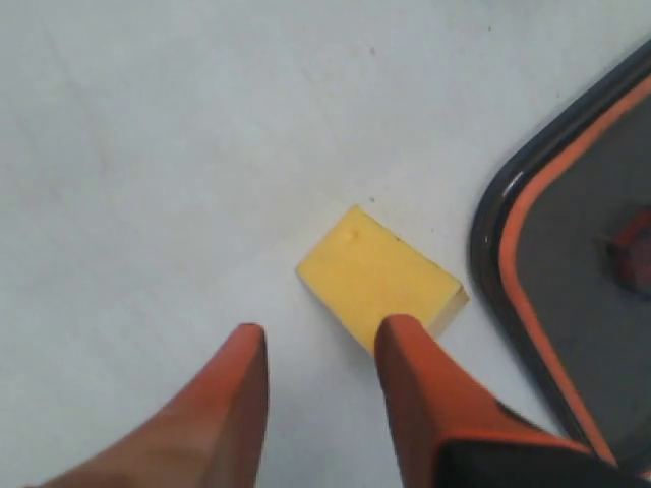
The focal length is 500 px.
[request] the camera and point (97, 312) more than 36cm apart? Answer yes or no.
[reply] no
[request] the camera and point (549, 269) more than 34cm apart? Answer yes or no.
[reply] no
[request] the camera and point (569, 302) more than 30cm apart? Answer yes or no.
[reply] no
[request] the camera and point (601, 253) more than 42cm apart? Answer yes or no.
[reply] no
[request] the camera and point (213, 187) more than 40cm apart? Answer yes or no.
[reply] no
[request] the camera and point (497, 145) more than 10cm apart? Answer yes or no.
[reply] yes
